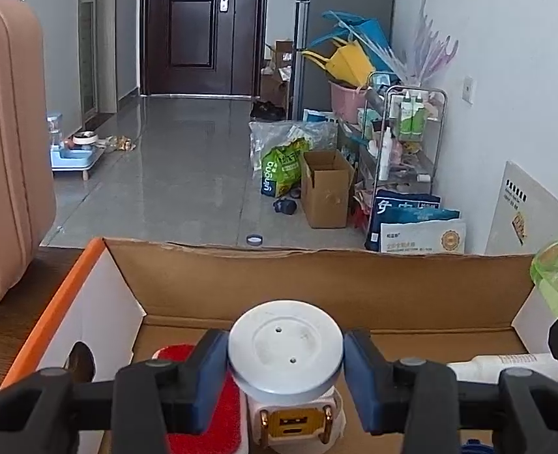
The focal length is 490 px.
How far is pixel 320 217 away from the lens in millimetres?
2137

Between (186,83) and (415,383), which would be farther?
(186,83)

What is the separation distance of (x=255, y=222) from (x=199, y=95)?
2.593 metres

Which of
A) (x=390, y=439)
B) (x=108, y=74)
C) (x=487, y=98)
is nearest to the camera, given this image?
(x=390, y=439)

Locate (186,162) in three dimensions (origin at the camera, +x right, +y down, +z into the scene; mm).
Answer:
(-562, -387, 2903)

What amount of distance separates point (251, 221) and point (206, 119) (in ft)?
5.829

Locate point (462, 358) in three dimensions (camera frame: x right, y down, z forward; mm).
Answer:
(130, 94, 321)

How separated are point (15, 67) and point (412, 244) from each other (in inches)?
55.41

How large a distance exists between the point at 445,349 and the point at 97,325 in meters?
0.237

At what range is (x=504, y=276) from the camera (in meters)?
0.328

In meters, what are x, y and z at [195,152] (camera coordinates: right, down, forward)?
(-0.526, -0.467, 3.040)

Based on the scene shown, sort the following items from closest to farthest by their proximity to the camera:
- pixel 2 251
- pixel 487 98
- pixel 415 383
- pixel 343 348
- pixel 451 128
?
pixel 415 383 < pixel 343 348 < pixel 2 251 < pixel 487 98 < pixel 451 128

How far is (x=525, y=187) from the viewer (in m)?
1.186

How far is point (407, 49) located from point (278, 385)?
2.457 metres

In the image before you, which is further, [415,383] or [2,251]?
[2,251]

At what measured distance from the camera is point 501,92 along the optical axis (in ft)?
4.412

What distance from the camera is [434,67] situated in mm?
1926

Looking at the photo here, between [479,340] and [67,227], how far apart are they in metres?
2.092

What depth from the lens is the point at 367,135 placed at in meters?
2.063

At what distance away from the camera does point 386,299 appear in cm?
33.3

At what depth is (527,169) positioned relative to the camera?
3.943 ft

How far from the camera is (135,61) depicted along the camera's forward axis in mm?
4199

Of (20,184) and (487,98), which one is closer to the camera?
(20,184)
